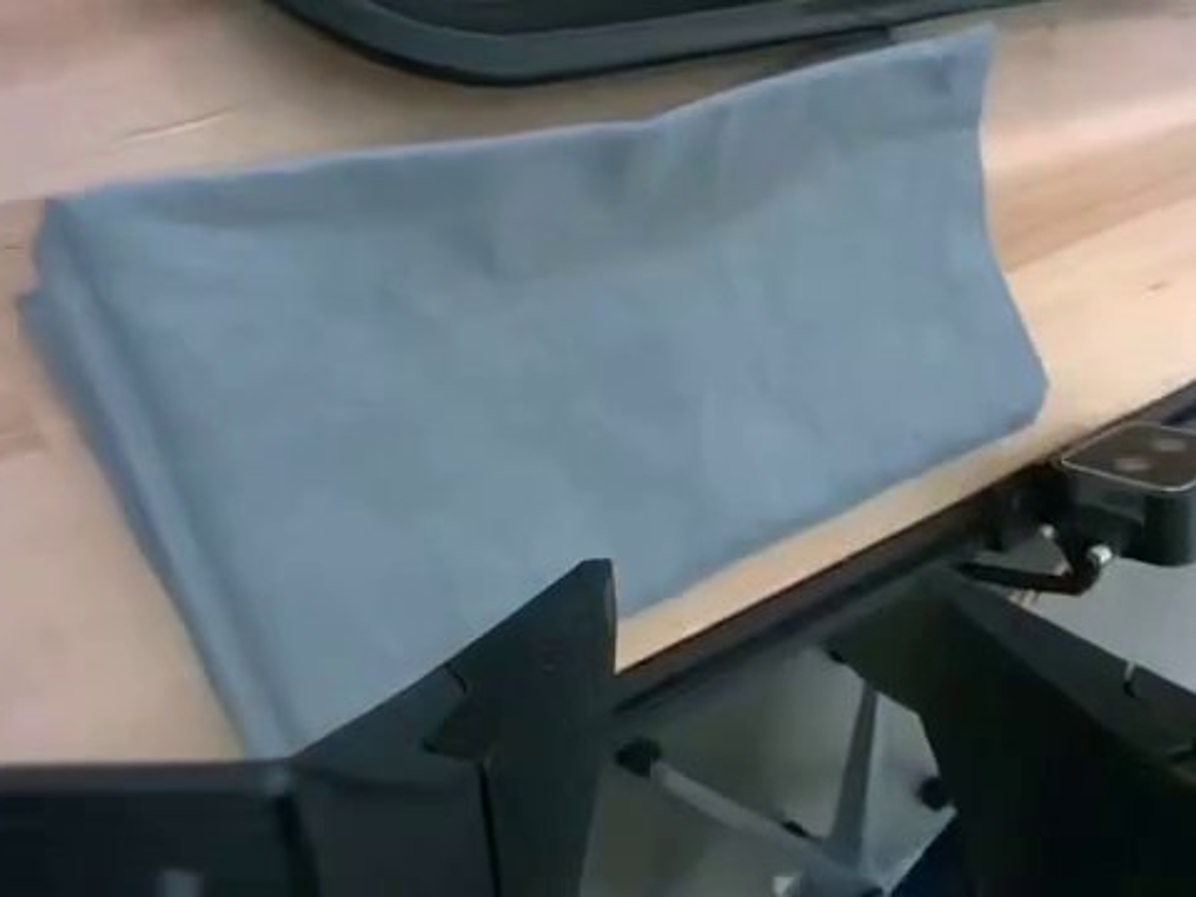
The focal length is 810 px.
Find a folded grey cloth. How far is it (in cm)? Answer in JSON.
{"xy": [534, 374], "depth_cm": 20.8}
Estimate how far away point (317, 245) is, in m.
0.18
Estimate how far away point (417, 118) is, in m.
0.18
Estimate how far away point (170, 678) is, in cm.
18.2
